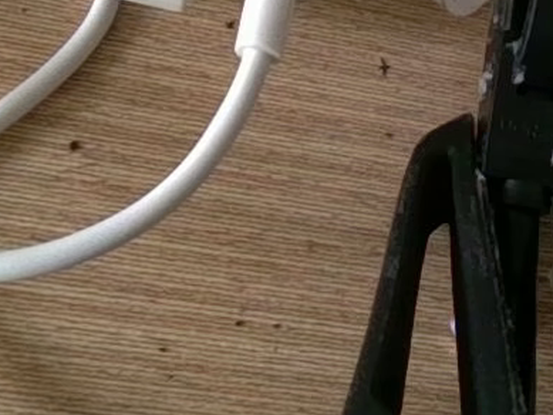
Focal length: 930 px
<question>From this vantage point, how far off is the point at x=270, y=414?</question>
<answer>11.4 cm</answer>
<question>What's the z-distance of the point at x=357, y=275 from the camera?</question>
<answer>11.9 cm</answer>
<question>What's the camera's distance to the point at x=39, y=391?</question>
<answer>11.3 cm</answer>
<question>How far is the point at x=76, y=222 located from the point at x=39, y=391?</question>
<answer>2.0 cm</answer>
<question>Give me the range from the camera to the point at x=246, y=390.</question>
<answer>11.5 cm</answer>
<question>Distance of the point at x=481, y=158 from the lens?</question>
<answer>10.9 cm</answer>
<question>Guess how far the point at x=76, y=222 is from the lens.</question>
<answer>11.8 cm</answer>
